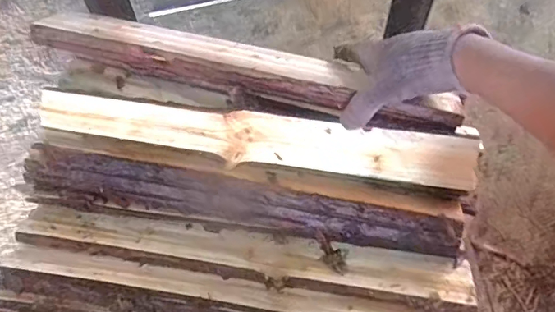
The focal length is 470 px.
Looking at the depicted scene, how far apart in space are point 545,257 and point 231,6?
1.439 m

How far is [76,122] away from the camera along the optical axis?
561 mm

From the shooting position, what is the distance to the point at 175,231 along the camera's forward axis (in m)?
0.536

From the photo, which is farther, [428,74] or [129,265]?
[129,265]

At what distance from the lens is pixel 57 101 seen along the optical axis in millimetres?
561

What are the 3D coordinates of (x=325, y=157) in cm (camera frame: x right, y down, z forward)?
(5.3, 0.1, 51.9)

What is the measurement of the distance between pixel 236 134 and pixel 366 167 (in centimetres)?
14.8

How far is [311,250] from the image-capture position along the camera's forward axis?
51.9 centimetres

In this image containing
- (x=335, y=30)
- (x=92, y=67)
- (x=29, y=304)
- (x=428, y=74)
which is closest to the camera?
(x=428, y=74)

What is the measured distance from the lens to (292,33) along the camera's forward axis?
1.809m

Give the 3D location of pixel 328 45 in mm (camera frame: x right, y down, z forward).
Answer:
(192, -414, 1772)

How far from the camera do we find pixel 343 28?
1.817 metres

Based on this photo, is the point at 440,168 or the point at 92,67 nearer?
the point at 440,168

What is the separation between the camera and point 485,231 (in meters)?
1.417

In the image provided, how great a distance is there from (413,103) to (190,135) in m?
0.249

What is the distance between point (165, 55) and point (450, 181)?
0.344 metres

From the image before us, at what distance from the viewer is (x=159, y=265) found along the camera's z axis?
1.673 ft

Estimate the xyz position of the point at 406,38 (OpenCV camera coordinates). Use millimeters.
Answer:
(130, -118, 475)

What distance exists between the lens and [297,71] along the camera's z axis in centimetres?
54.0

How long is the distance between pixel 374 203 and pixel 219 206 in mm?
171

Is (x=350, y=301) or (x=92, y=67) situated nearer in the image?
(x=350, y=301)

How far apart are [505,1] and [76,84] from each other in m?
1.758

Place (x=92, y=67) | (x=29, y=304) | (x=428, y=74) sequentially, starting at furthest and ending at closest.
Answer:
(x=92, y=67) → (x=29, y=304) → (x=428, y=74)
